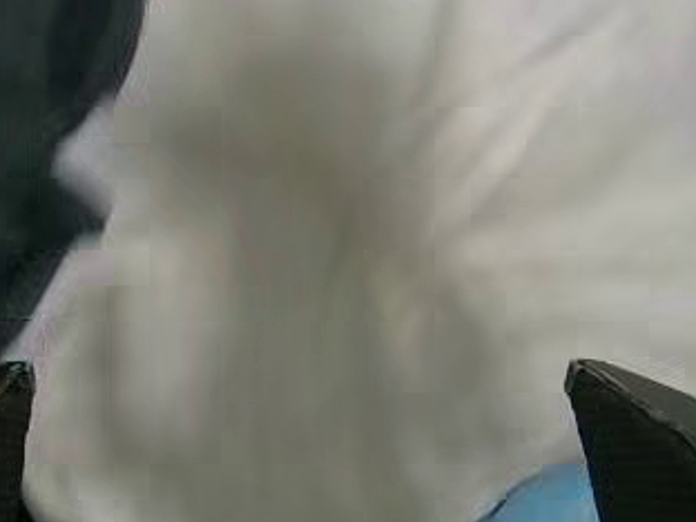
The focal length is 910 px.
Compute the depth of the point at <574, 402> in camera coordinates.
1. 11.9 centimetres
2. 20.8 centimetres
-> 1.
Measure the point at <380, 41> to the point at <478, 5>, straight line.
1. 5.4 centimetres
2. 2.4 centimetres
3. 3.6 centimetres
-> 2.
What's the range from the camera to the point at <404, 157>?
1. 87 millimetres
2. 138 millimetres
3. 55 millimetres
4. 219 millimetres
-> 4.
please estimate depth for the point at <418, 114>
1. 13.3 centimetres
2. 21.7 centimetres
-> 2.
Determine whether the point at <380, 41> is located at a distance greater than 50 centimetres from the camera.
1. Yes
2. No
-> 2.
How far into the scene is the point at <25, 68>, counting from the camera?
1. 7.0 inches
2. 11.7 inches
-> 1.
